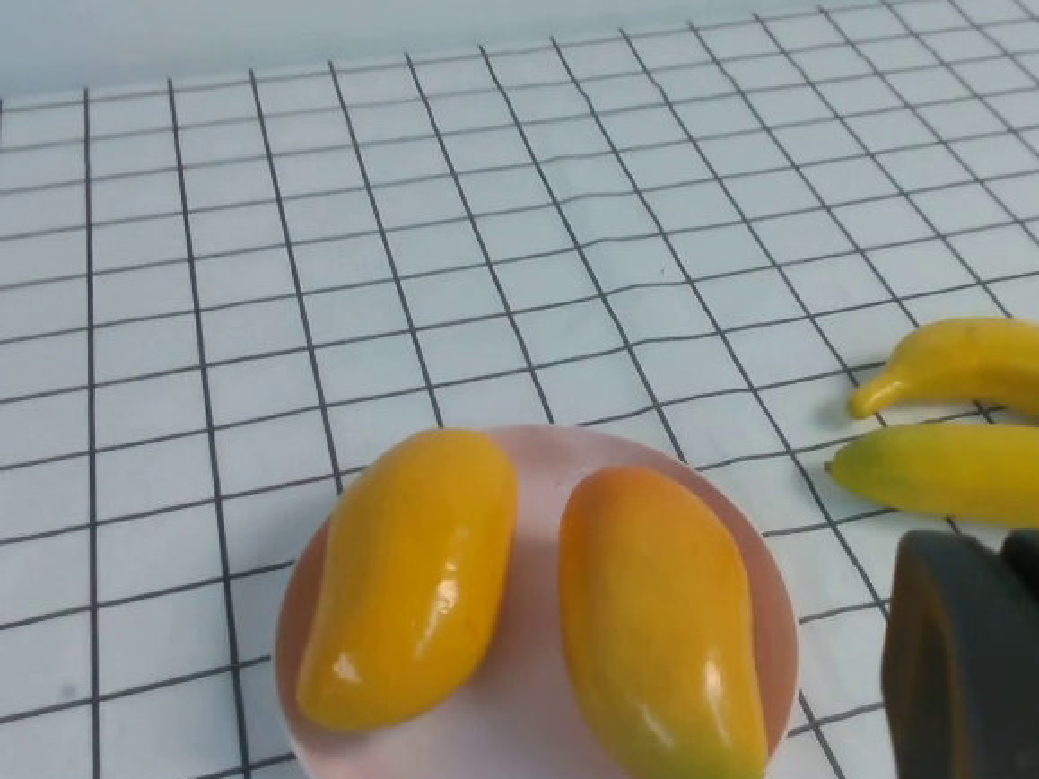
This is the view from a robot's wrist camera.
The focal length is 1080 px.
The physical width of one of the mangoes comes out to six centimetres.
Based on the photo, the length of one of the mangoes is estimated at eleven centimetres.
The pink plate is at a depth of thirty-eight centimetres.
